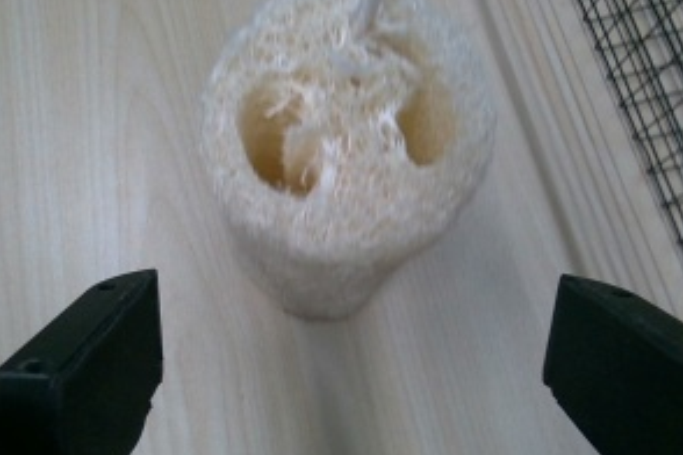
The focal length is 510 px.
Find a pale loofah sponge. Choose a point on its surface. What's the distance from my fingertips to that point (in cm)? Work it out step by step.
Where the fingertips would meet: at (343, 289), depth ~ 11.2 cm
Pale loofah sponge: at (349, 119), depth ~ 9.8 cm
Ahead = object depth - fingertip depth = 9.8 - 11.2 = -1.4 cm
Right of the fingertips ~ 0.0 cm
Down from the fingertips ~ -3.4 cm
Total distance = sqrt(ahead**2 + right**2 + down**2) = sqrt((-1.4)**2 + 0.0**2 + (-3.4)**2) = 3.7 cm
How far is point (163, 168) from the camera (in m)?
0.189
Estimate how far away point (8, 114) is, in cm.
19.7
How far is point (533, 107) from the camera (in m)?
0.193
